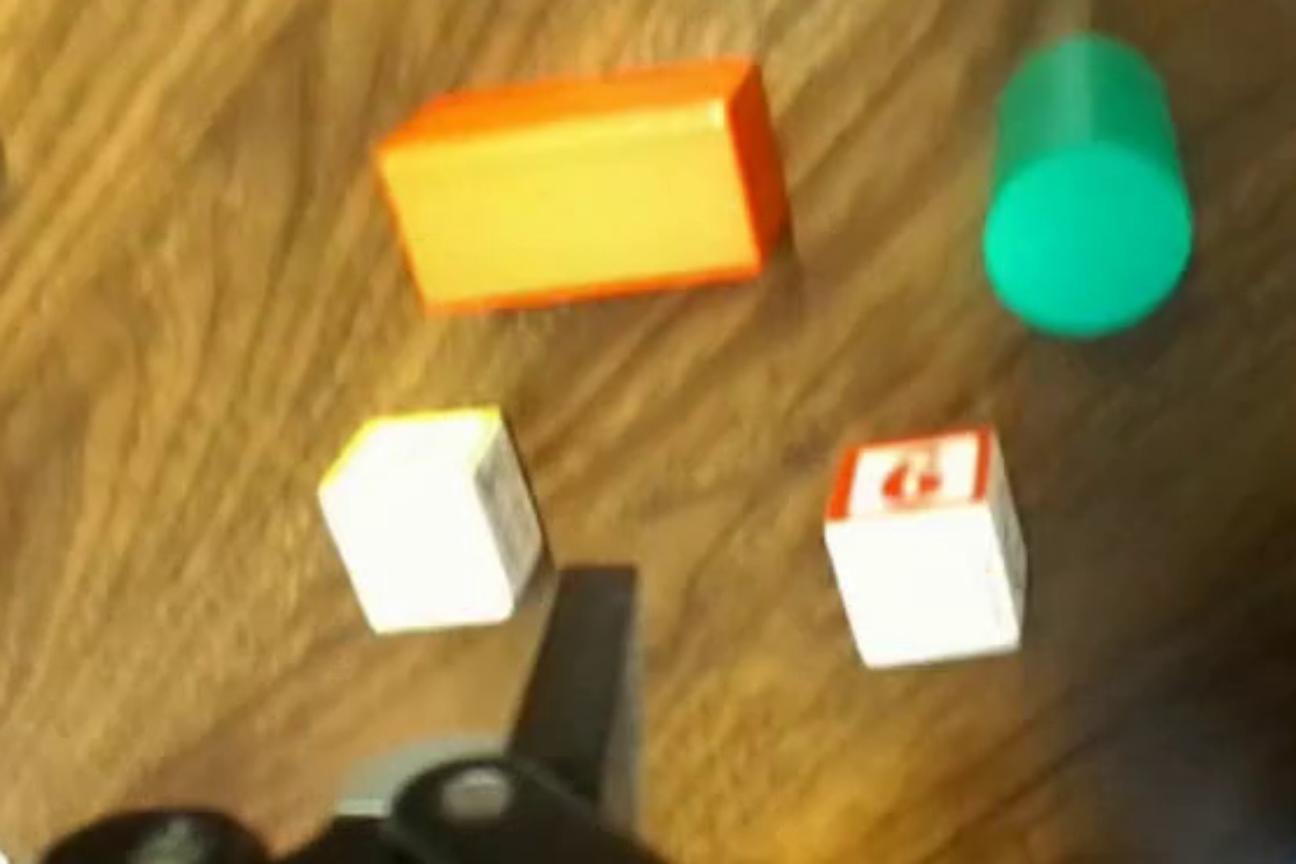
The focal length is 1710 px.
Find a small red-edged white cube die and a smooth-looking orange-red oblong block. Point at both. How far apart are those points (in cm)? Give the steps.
Small red-edged white cube die: pixel (925, 568), depth ≈ 30.3 cm
Smooth-looking orange-red oblong block: pixel (575, 199), depth ≈ 27.8 cm
Offset across the image ≈ 8.5 cm
Depth offset = 30.3 − 27.8 = 2.5 cm
Total distance = √(offset across the image² + depth offset²) = √(8.5² + 2.5²) = 8.9 cm
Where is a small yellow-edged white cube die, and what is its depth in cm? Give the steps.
Position in the image: (433, 526)
Opposite edges: (399, 414), (463, 626)
Apparent size = √((463 − 399)² + (626 − 414)²) = 221 px
Real size ≈ 4.4 cm
Depth = focal length × real size ÷ apparent size = 1710 × 4.4 ÷ 221 = 34.0 cm
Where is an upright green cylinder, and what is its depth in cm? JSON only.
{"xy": [1089, 208], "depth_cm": 23.5}
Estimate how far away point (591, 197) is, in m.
0.277
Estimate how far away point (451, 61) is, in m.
0.301
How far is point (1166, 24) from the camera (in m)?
0.280
